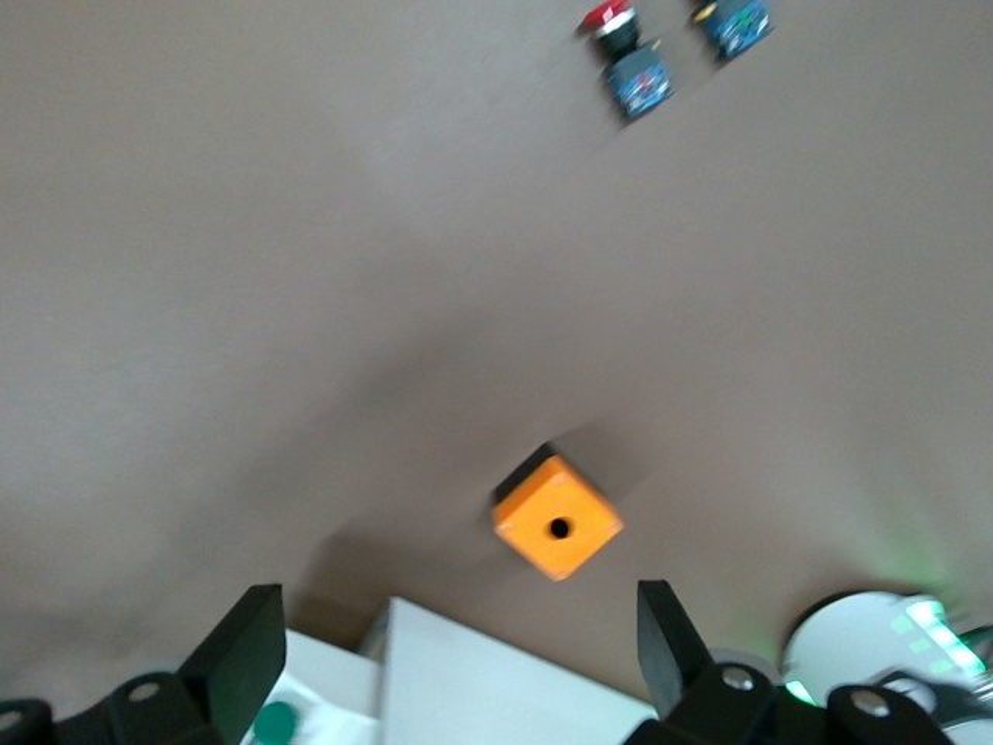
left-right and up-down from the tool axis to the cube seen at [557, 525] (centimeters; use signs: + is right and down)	[6.3, 10.7]
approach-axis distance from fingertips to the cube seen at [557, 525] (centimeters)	33.3
